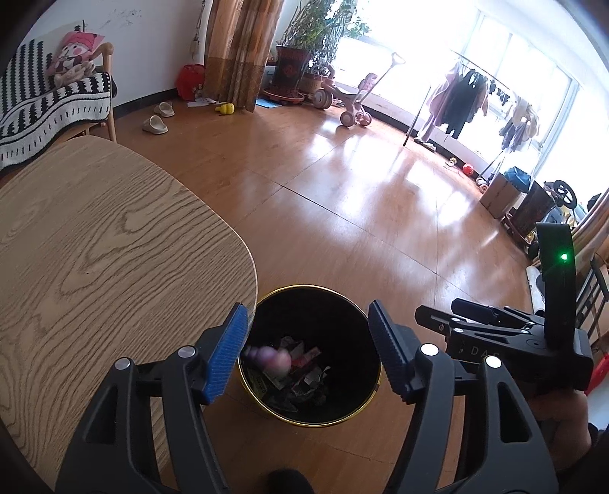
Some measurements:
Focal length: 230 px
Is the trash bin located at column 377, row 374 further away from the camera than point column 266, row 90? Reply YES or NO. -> NO
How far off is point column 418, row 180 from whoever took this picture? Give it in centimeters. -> Maybe 158.9 cm.
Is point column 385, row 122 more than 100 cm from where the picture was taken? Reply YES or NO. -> YES
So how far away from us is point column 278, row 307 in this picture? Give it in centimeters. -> Maybe 42.6 cm.
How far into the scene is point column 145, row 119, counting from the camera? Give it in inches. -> That's 47.9 in.
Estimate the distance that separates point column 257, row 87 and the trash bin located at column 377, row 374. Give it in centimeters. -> ~187.0 cm
